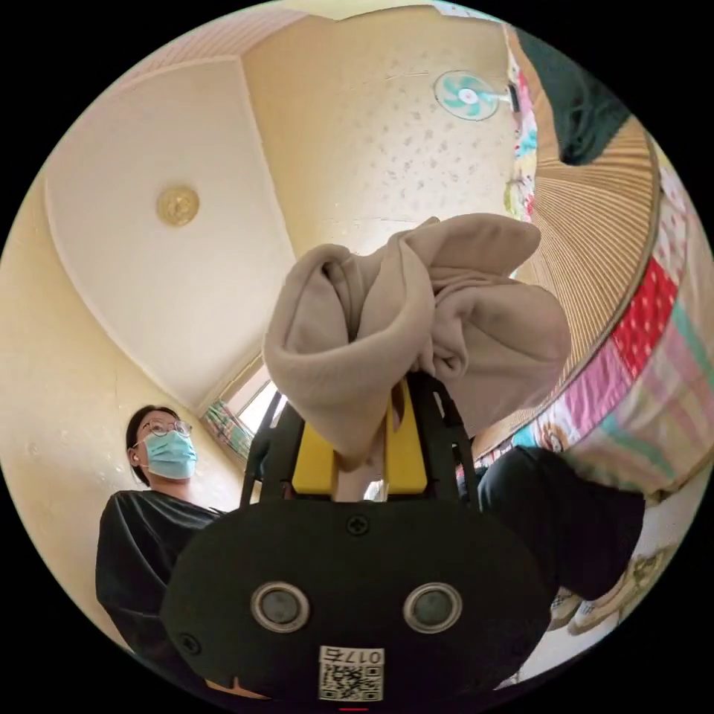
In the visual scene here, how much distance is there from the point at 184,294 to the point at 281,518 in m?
2.598

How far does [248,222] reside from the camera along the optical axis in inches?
77.14

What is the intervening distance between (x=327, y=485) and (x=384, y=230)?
2.199m

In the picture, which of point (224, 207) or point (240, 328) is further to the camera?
point (240, 328)

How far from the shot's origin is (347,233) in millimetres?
2016

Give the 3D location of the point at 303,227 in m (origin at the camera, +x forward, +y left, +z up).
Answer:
(2.226, 0.672, 1.691)

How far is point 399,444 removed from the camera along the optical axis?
0.233ft

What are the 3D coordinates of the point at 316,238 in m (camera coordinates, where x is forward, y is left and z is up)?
(2.266, 0.497, 1.540)

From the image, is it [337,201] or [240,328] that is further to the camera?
[240,328]

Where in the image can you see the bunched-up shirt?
(416, 312)

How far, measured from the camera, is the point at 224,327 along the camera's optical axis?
2.282 metres

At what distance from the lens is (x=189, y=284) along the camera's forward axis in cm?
171.0

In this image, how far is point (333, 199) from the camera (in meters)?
1.756

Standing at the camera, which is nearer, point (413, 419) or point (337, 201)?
point (413, 419)

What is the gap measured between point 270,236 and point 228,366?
1819mm

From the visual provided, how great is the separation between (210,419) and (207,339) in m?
0.965

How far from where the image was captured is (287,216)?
2.187m

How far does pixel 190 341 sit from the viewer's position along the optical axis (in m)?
1.935
